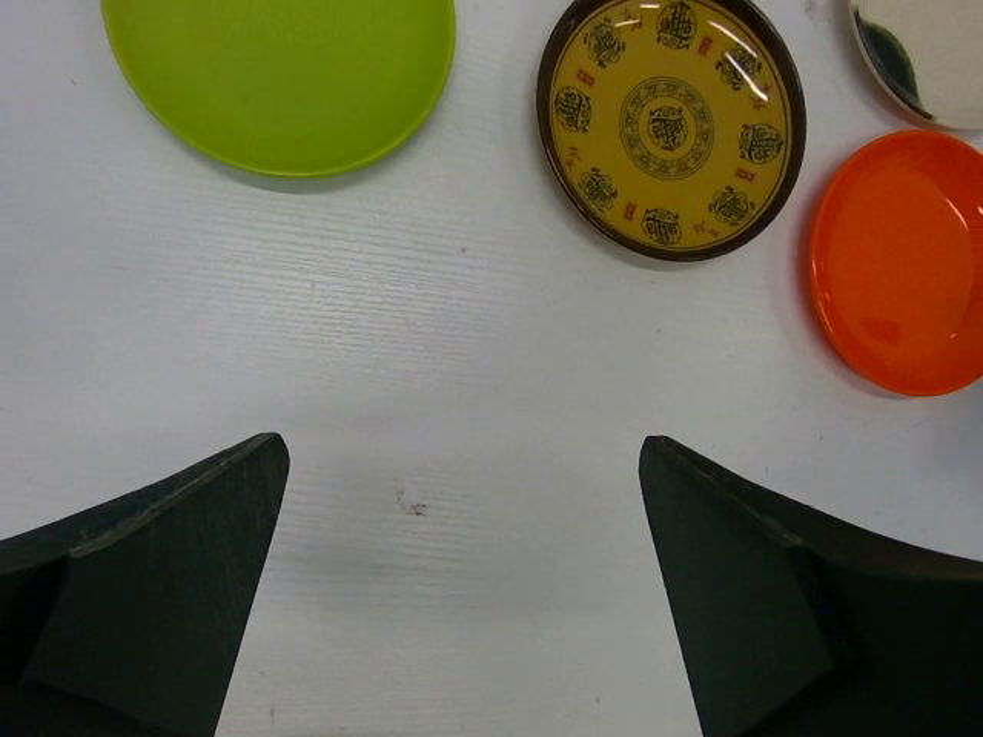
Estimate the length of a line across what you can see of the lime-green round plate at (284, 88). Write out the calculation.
True size ~ 13.4 cm
Edges: (134, 88), (443, 88)
Size in pixels = 443 - 134 = 309 px
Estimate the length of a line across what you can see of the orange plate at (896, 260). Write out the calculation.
True size ~ 14.4 cm
Edges: (896, 134), (896, 392)
Size in pixels = 392 - 134 = 258 px
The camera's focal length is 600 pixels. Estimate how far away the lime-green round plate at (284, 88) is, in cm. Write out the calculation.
Distance = focal length * true size / size in pixels = 600 * 13.4 / 309 = 26.0 cm
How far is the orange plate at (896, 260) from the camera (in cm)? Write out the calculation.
Distance = focal length * true size / size in pixels = 600 * 14.4 / 258 = 33.5 cm
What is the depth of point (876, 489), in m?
0.349
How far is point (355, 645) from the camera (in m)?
0.291
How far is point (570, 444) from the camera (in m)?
0.311
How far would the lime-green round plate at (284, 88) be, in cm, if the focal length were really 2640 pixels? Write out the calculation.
Distance = focal length * true size / size in pixels = 2640 * 13.4 / 309 = 114.5 cm
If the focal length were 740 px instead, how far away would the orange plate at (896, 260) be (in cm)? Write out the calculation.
Distance = focal length * true size / size in pixels = 740 * 14.4 / 258 = 41.3 cm
